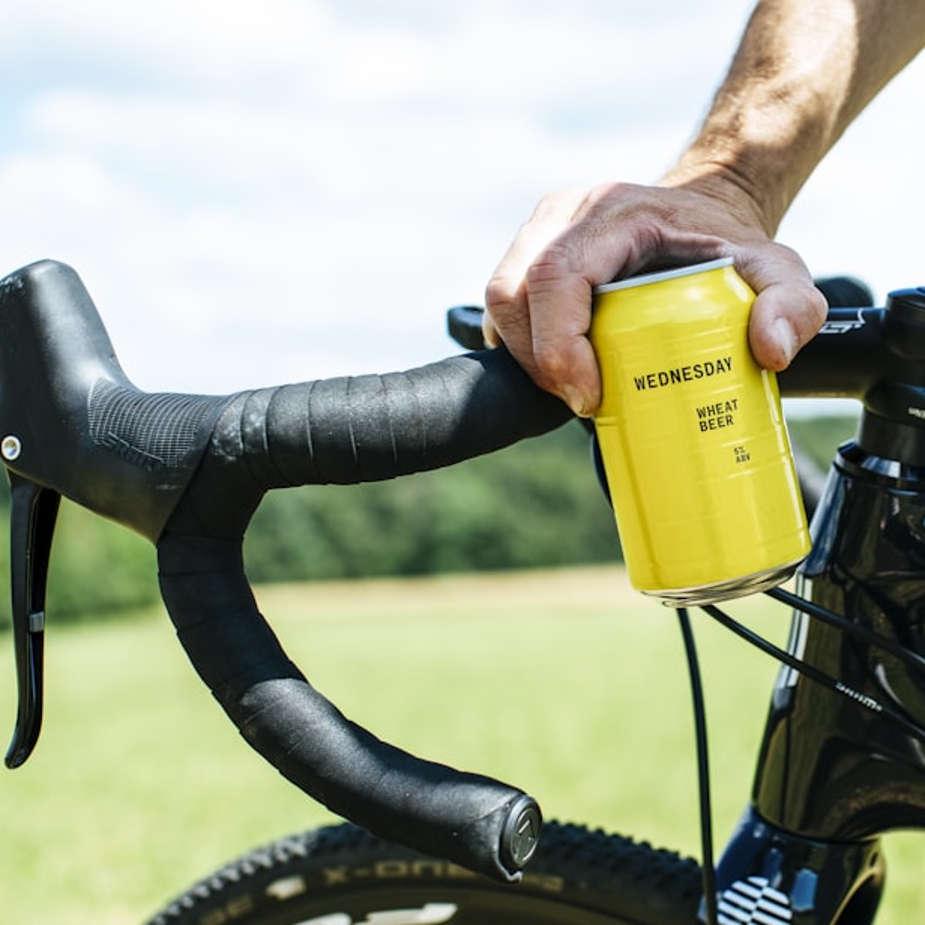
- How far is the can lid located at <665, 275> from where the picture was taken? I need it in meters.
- 0.710 m
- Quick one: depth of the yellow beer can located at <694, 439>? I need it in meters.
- 0.706 m
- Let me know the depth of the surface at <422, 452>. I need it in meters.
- 0.715 m
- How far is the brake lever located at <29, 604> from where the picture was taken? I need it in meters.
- 0.746 m
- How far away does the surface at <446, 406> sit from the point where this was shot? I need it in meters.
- 0.719 m
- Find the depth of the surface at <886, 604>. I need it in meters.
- 0.867 m
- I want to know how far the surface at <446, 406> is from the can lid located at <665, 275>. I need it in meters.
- 0.093 m
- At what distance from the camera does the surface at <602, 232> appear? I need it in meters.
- 0.740 m
